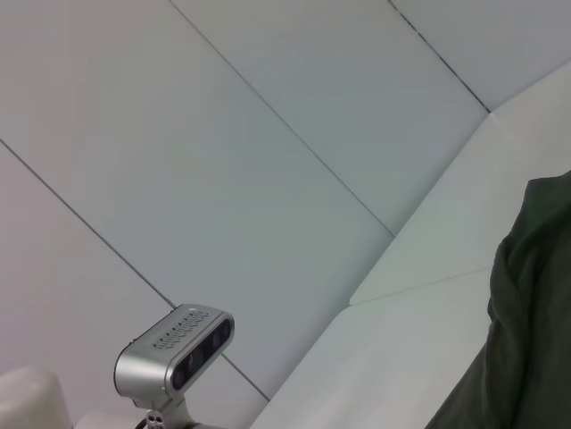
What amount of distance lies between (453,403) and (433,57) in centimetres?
86.7

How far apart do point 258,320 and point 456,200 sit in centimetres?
38.4

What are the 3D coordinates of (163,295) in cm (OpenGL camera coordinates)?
(-19.5, -11.9, -83.4)

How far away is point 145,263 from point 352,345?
33.5 centimetres

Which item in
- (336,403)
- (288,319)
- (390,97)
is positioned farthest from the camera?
(390,97)

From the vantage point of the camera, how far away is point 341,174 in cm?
100.3

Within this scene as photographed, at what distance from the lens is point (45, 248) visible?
77.9 centimetres

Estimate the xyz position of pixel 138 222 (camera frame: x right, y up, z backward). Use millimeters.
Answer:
(-235, -8, -839)

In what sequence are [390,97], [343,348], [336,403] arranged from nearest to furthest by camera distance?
[336,403]
[343,348]
[390,97]

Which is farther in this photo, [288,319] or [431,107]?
[431,107]

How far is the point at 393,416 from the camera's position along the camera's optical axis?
0.53m

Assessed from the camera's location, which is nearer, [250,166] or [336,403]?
[336,403]

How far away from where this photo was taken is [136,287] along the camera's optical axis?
0.82 meters

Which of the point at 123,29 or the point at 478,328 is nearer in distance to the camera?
the point at 478,328

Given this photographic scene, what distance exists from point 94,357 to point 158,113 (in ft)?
1.28

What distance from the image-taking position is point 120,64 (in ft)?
2.86

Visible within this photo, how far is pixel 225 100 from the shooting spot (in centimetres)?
93.5

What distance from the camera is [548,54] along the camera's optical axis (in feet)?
3.40

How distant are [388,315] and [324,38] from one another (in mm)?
568

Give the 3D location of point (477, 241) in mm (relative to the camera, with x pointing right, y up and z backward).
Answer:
(240, -31, -698)

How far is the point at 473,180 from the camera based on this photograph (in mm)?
921

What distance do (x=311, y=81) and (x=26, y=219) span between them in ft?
1.78

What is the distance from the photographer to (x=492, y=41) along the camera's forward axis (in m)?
1.08
